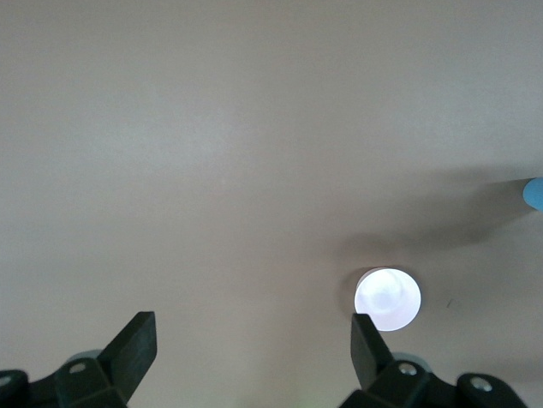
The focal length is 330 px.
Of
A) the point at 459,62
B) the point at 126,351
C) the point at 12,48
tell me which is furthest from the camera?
the point at 12,48

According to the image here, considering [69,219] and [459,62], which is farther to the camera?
[69,219]

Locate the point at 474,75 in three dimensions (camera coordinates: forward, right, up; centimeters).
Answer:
(56.8, 35.1, 22.3)

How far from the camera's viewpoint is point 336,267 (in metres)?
0.631

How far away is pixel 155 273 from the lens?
2.142 ft

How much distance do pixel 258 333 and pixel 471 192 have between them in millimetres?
484

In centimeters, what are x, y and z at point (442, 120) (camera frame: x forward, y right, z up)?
(58.2, 30.2, 14.8)

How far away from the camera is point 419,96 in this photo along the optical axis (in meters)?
0.579

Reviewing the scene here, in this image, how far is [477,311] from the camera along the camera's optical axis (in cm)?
62.8

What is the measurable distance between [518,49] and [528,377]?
2.016 feet

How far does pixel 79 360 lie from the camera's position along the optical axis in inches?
4.35

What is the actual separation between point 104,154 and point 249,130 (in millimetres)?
279

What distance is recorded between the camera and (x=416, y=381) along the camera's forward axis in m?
0.097

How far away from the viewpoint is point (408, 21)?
562 millimetres

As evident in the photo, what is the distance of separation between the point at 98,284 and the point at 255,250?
325 mm

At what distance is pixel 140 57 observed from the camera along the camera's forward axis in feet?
1.957

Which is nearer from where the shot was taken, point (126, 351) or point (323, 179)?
point (126, 351)

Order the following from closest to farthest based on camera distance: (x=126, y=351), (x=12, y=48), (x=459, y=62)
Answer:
(x=126, y=351)
(x=459, y=62)
(x=12, y=48)

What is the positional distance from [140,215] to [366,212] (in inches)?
16.80

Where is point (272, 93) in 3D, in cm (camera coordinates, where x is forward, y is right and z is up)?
(59.2, 0.2, 19.7)

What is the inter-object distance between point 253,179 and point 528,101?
0.498m

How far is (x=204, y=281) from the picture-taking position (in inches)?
25.58
